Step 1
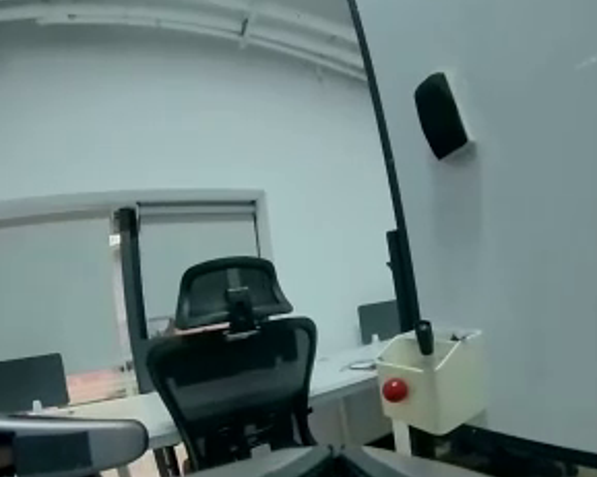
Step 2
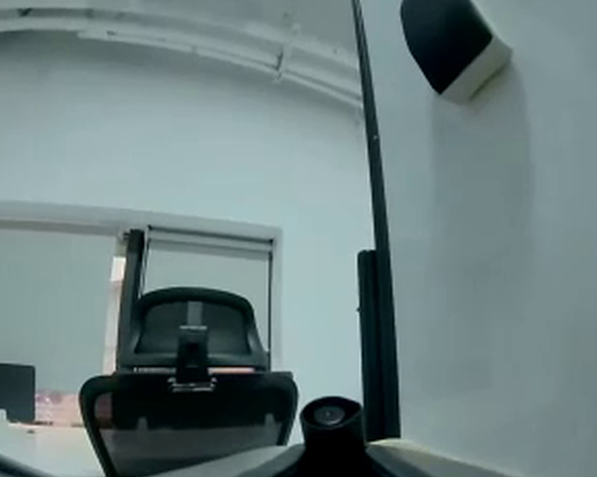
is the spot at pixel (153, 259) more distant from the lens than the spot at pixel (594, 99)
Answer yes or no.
Yes
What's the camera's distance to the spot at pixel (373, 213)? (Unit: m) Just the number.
0.30
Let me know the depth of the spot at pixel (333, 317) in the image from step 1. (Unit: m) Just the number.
1.96
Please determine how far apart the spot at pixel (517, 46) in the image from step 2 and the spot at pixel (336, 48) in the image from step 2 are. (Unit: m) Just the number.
2.03
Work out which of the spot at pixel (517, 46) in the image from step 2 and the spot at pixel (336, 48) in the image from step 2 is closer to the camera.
spot at pixel (517, 46) in the image from step 2
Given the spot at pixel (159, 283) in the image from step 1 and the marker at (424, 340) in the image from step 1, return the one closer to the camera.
marker at (424, 340) in the image from step 1
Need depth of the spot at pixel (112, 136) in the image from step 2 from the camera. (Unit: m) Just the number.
1.66
